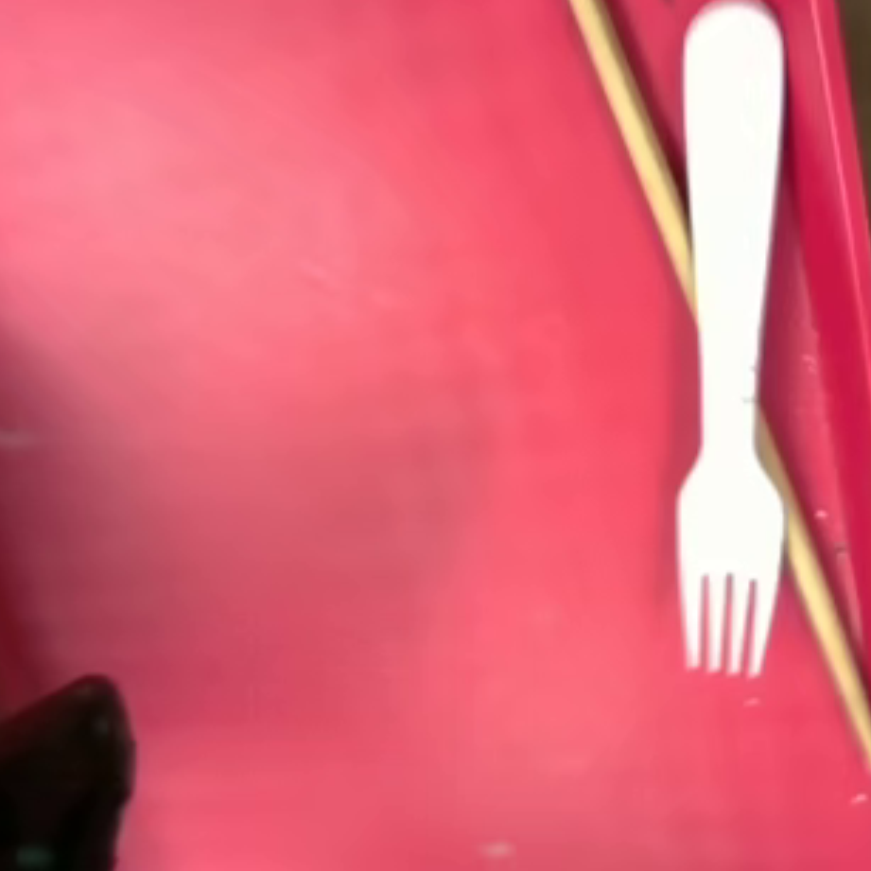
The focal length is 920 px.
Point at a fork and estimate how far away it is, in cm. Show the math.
Location: (727, 330)
Opposite edges: (731, 1), (731, 673)
Apparent span = 673 − 1 = 672 px
Actual span ≈ 16.9 cm
Depth = focal length × actual span ÷ apparent span = 920 × 16.9 ÷ 672 = 23.1 cm
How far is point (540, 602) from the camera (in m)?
0.26
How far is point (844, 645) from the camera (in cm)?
23.7
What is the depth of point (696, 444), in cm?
23.9
